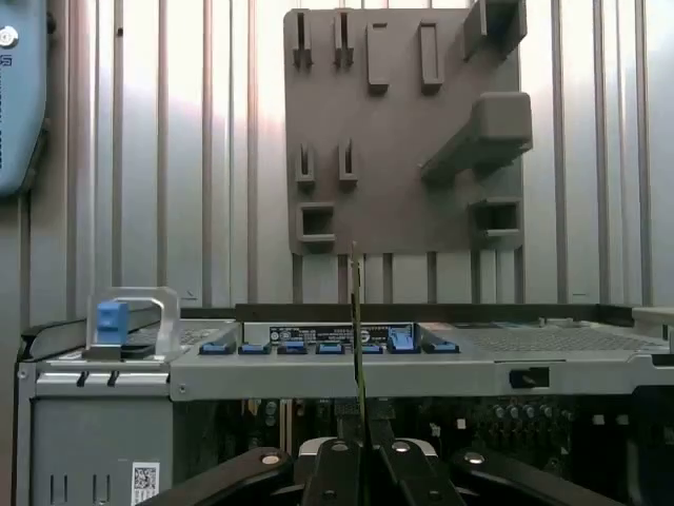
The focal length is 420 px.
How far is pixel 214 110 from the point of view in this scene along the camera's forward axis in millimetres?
369

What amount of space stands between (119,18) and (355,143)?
0.801ft

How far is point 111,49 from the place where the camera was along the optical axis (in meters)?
0.368

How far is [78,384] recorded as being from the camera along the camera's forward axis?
195mm

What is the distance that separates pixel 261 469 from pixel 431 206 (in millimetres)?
301

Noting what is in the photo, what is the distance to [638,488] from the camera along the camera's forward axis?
345 millimetres

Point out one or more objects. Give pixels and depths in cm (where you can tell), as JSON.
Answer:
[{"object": "ram", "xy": [356, 317]}, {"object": "slatted table", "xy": [158, 158], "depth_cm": 36.6}, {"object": "case wall", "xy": [317, 371], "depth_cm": 19.8}, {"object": "grey fixture plate", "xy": [400, 158], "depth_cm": 36.7}]

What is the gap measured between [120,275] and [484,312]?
1.037ft

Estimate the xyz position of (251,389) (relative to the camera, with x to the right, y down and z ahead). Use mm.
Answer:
(-40, 61, 196)

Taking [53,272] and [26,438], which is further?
[53,272]

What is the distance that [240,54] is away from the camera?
372 mm

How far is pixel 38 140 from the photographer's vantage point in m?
0.341

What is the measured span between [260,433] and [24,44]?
1.195 ft

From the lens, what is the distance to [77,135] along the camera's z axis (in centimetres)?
36.6

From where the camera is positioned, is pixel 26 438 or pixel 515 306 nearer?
pixel 26 438

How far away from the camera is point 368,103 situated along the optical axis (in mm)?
367

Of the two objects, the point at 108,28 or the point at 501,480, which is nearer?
the point at 501,480

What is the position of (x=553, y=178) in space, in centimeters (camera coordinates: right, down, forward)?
(19.9, -7.3, 37.7)
